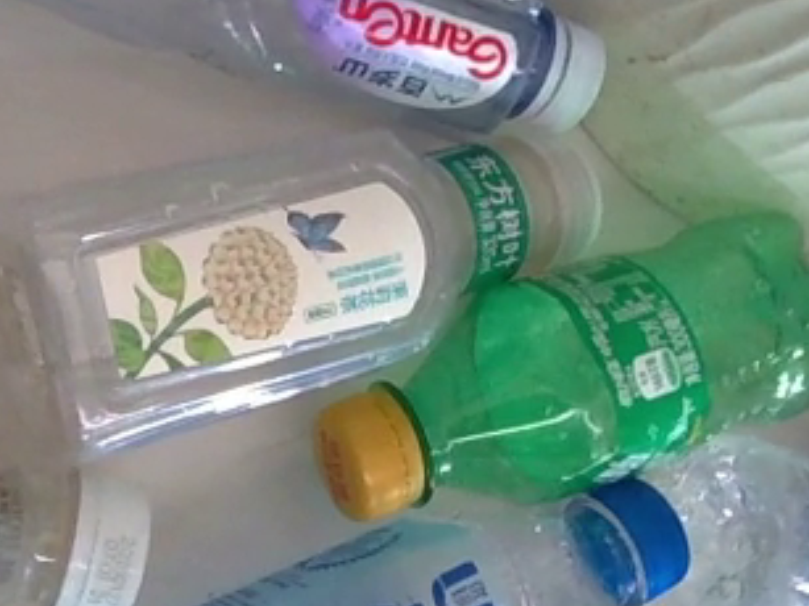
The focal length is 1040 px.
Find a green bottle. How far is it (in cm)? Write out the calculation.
Position in the image: (588, 372)
Edges: (556, 273), (619, 474)
Size in the image = sqrt((619 - 556)^2 + (474 - 273)^2) = 211 px
Real size ≈ 5.3 cm
Distance = focal length * real size / size in the image = 1040 * 5.3 / 211 = 26.1 cm
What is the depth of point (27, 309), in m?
0.213
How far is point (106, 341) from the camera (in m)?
0.206
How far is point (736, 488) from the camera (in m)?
0.291
